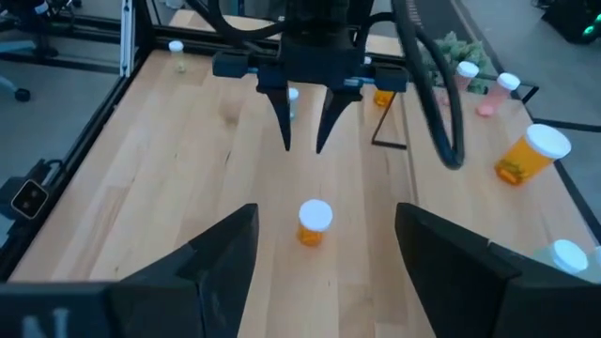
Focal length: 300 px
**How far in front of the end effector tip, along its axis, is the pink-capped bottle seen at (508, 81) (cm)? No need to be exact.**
33 centimeters

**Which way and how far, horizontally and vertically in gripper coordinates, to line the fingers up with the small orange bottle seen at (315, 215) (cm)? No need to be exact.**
Right by 1 centimeter and down by 15 centimeters

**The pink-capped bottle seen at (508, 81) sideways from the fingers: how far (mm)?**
Right by 274 millimeters

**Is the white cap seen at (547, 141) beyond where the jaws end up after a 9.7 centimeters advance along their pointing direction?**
Yes

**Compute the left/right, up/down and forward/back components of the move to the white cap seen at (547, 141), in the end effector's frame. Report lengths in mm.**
Right by 269 millimeters / down by 36 millimeters / forward by 231 millimeters

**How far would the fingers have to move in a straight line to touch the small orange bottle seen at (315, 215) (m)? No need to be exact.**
0.30 meters

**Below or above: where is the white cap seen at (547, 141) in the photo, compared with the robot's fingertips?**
Above

